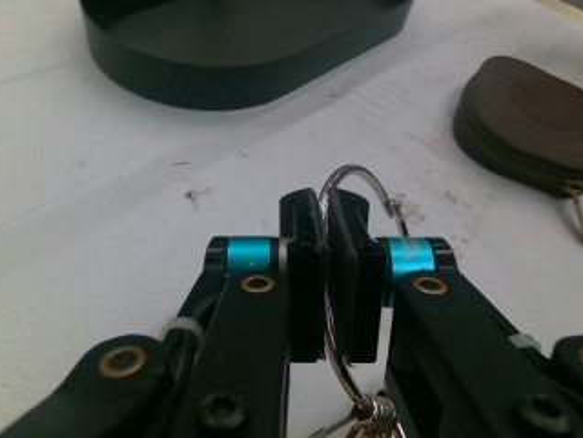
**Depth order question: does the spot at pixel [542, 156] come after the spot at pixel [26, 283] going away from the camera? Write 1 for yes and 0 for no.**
1

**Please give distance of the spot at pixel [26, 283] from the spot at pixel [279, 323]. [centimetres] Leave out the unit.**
13.8

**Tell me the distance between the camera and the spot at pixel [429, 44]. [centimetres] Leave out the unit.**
34.3

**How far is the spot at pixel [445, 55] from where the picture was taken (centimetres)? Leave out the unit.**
33.6

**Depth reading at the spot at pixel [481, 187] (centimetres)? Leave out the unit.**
24.0

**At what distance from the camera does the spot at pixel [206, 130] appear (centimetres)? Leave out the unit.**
22.6

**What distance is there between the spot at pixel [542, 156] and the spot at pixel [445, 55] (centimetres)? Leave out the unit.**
14.9

